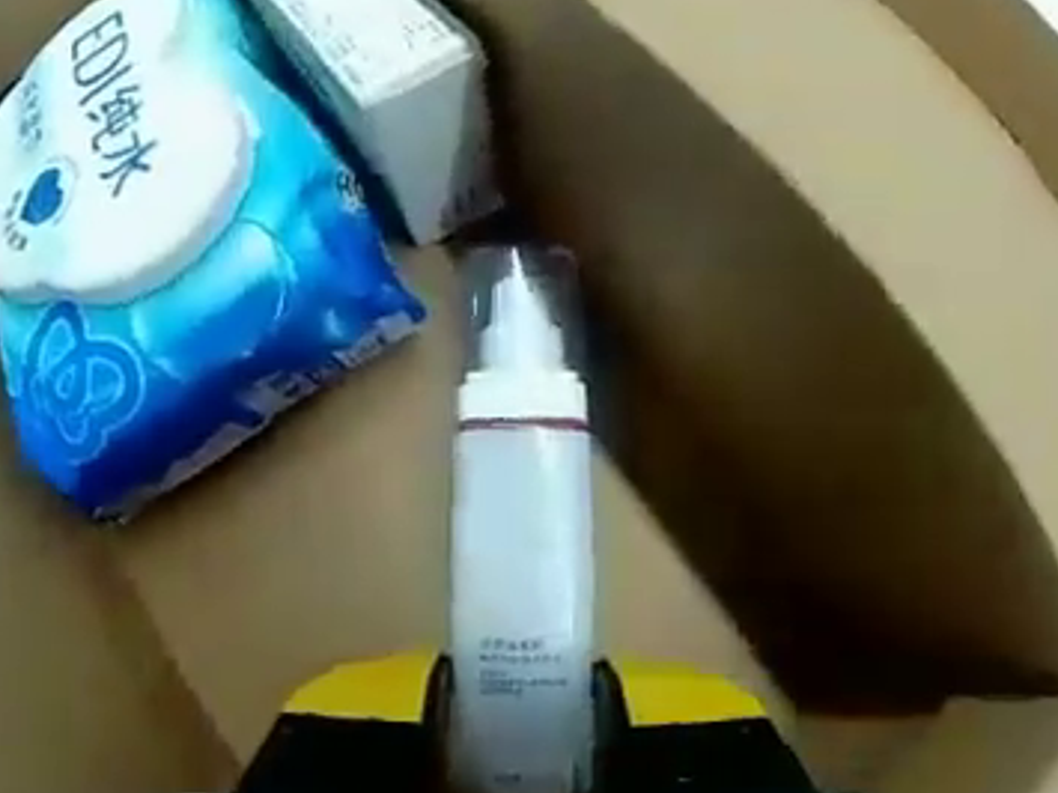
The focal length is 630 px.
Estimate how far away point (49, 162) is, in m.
0.11
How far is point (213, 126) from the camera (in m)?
0.11
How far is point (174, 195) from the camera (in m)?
0.10
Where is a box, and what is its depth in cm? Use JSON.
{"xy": [844, 305], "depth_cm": 7.4}
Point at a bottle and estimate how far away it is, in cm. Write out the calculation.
Position in the image: (517, 514)
Edges: (451, 529), (594, 529)
Size in the image = 594 − 451 = 143 px
Physical size ≈ 2.8 cm
Depth = focal length × physical size ÷ size in the image = 630 × 2.8 ÷ 143 = 12.3 cm
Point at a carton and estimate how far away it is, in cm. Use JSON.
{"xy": [353, 22], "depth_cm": 11.1}
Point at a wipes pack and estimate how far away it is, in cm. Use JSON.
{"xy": [177, 248], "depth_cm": 10.3}
